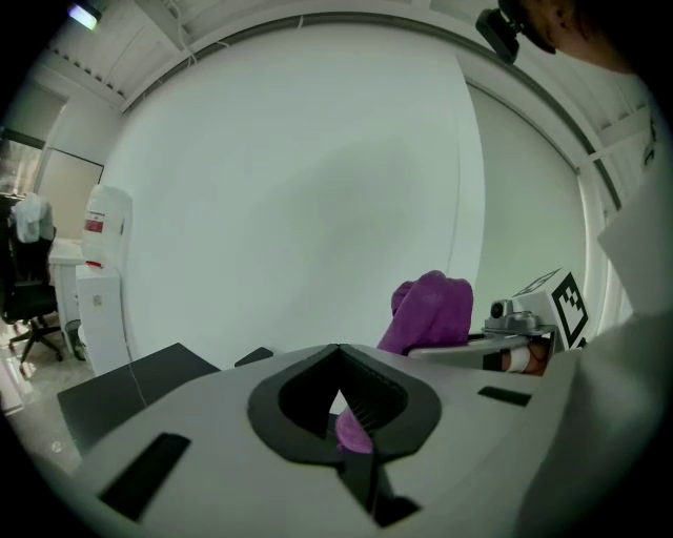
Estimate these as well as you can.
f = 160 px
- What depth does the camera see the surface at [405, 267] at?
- 38.1 cm
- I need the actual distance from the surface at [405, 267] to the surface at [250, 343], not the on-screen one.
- 49.5 cm
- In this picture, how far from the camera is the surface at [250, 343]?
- 42.5 cm
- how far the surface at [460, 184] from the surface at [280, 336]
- 67.9 cm
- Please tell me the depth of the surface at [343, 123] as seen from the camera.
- 39.0 cm
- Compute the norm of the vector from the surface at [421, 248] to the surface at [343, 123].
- 44.5 cm
